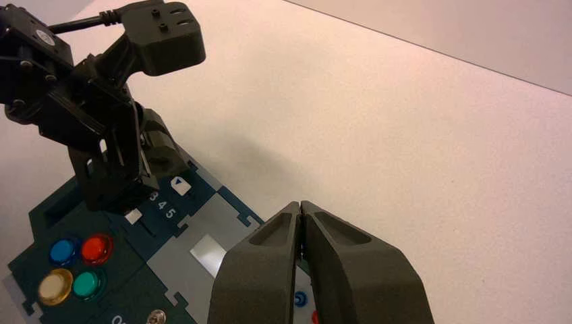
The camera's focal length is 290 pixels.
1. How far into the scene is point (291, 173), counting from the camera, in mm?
409 mm.
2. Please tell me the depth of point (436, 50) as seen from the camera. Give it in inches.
19.1 in.
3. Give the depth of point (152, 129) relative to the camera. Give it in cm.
26.4 cm.
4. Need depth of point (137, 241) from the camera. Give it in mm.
294 mm.
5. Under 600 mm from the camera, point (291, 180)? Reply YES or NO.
YES.
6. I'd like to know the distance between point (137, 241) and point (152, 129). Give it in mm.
120 mm.
